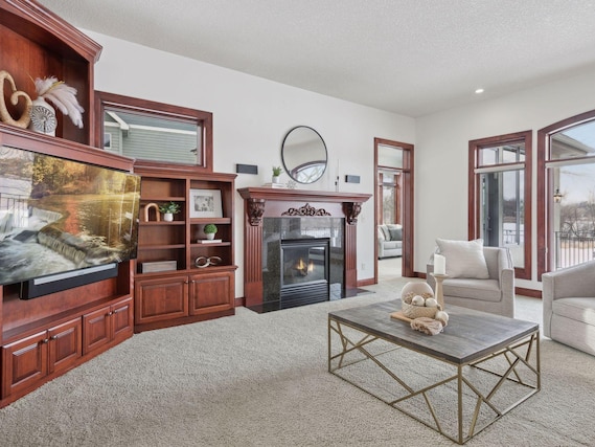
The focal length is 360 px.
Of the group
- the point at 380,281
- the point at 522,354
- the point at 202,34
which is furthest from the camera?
the point at 380,281

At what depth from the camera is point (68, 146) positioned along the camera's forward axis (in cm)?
255

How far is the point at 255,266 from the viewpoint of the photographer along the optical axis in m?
4.63

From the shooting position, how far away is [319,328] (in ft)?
12.2

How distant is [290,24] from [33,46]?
218 centimetres

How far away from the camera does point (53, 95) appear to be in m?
2.61

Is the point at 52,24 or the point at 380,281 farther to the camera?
the point at 380,281

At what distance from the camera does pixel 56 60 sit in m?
3.04

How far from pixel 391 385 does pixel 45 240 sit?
8.32 feet

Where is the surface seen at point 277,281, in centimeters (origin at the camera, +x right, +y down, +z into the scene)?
(-27, 77, 480)

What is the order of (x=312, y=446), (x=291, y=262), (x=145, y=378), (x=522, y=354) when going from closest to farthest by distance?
(x=312, y=446) < (x=145, y=378) < (x=522, y=354) < (x=291, y=262)

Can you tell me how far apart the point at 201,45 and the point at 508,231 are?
5.03 meters

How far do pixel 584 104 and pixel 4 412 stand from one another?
652 centimetres

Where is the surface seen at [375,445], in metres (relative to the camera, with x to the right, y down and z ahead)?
(0.39, 1.11, 1.82)

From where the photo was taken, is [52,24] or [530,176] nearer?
[52,24]

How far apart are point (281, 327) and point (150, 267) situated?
150 centimetres

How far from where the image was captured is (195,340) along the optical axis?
3.30 metres

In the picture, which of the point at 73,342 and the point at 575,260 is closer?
the point at 73,342

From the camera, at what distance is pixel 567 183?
16.5 ft

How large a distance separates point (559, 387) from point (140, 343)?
3.23 m

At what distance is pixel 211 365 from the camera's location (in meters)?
2.75

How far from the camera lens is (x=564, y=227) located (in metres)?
5.10

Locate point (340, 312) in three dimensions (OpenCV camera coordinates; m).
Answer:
(0.31, 0.65, 2.66)
